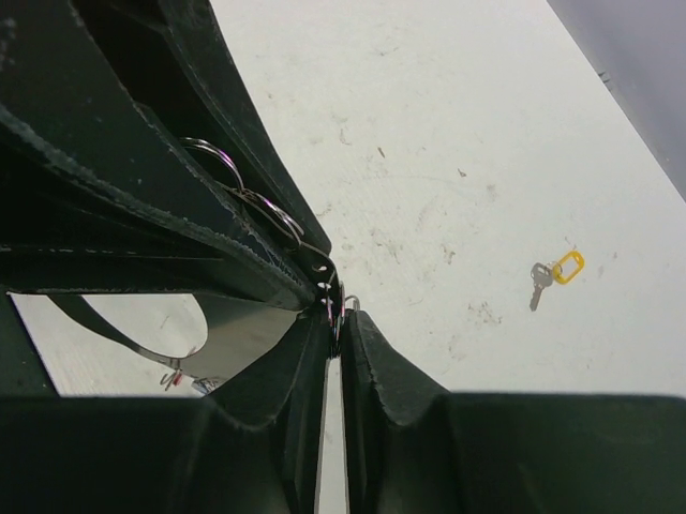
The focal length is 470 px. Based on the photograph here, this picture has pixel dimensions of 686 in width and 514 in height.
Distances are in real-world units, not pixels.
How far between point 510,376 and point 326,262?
38.2 centimetres

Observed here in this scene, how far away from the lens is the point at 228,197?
98 millimetres

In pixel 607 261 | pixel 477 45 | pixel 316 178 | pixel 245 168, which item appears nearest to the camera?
pixel 245 168

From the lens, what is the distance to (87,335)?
35.2cm

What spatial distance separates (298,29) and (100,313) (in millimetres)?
344

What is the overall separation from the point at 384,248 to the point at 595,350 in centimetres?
25.2

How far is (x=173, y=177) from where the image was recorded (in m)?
0.082

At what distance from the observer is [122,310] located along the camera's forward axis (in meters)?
0.364

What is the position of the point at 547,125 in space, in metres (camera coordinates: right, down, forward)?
(0.246, -0.158, 0.559)

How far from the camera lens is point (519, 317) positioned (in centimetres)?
47.0

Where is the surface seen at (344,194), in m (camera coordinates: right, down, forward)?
(0.002, -0.061, 0.452)

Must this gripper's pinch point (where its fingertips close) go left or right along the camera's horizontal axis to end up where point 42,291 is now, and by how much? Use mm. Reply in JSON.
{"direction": "left", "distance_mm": 68}

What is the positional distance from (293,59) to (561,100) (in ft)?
1.116

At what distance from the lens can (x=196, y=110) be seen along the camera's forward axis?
9.1 centimetres

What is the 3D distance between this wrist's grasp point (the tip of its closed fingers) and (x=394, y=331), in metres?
0.287

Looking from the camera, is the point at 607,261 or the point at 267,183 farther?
the point at 607,261

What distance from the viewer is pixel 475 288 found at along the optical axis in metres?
0.465

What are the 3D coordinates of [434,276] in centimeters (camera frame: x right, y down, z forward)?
(8.9, 1.9, 45.5)

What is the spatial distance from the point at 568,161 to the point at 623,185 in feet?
0.268

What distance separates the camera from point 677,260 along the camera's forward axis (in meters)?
0.560

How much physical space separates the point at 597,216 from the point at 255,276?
0.533 meters

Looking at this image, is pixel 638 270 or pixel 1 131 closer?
pixel 1 131

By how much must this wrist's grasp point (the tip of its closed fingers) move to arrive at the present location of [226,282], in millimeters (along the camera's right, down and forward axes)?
(-27, -11, -28)

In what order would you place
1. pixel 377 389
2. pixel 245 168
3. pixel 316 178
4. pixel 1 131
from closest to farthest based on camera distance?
pixel 1 131, pixel 377 389, pixel 245 168, pixel 316 178

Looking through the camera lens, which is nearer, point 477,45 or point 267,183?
point 267,183

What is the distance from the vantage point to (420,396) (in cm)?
7.6

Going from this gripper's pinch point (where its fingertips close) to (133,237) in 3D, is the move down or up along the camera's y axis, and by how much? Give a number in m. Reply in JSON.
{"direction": "up", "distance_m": 0.022}
